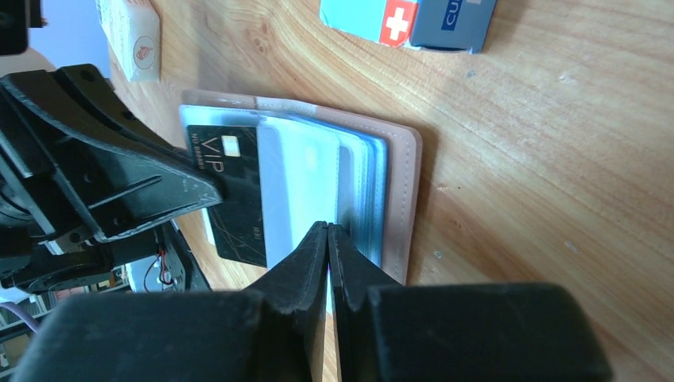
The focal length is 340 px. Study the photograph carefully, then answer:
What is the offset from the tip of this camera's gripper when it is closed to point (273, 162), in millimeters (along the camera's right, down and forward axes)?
(-24, -31, 20)

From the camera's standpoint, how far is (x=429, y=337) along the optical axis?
0.031m

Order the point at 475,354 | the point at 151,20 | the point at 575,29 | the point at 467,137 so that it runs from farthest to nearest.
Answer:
the point at 151,20 → the point at 467,137 → the point at 575,29 → the point at 475,354

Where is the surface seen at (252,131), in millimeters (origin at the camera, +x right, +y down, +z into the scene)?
(-40, -28, 167)

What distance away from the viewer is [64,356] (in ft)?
0.098

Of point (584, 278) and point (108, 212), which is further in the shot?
point (108, 212)

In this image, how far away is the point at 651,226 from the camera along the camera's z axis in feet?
0.261

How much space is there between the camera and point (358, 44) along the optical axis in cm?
13.6

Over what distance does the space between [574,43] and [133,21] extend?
332 mm

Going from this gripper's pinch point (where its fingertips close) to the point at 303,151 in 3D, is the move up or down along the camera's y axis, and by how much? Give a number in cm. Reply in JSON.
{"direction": "up", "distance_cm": 3.5}

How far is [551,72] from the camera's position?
8.8 cm

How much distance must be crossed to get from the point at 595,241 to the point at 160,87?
375 millimetres

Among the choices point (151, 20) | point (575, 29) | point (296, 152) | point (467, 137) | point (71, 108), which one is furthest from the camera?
point (151, 20)

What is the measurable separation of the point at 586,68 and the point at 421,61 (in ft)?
0.158

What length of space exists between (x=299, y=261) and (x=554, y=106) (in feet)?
0.264

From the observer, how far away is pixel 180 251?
40.6 cm

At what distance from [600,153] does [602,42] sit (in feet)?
0.086

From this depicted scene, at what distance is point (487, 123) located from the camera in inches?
4.07

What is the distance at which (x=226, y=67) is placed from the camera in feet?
0.743

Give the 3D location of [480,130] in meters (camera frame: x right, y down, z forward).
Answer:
(0.046, -0.018, 0.106)

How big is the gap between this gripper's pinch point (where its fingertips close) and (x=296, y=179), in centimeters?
3.0

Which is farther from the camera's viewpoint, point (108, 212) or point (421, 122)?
point (108, 212)

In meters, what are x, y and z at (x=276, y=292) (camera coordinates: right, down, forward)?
(-0.012, 0.022, 0.074)

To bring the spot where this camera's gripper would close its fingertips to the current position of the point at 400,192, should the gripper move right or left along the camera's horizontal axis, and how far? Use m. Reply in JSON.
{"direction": "right", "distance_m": 0.031}

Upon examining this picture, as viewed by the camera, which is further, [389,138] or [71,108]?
[71,108]

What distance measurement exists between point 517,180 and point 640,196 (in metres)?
0.028

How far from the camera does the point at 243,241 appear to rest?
196 mm
